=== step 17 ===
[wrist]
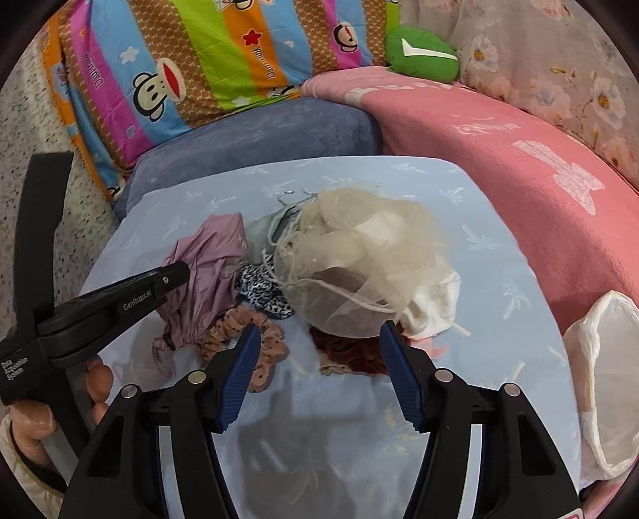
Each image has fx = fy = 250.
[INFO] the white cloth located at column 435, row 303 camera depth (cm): 17.7
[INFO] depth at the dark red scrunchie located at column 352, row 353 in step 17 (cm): 16.3
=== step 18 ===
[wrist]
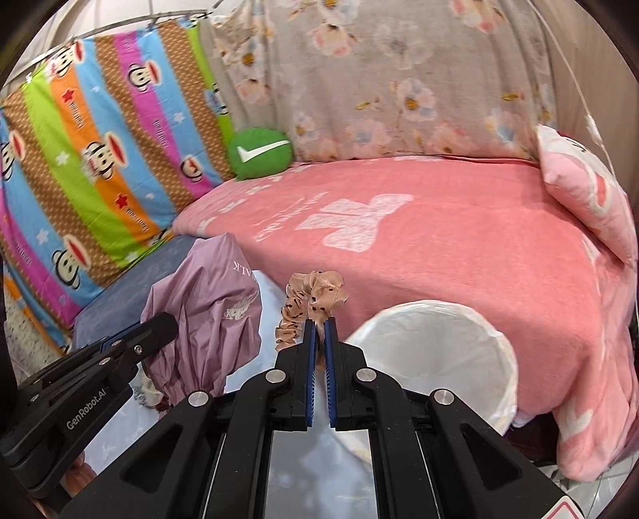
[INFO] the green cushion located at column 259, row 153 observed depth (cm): 115.6
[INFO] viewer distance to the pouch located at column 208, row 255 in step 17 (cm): 18.9
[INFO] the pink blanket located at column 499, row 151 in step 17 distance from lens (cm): 31.3
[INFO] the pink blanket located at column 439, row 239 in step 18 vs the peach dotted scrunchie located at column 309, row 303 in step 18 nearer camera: peach dotted scrunchie
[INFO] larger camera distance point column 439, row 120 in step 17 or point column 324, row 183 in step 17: point column 439, row 120 in step 17
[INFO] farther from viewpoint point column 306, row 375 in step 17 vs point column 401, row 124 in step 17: point column 401, row 124 in step 17
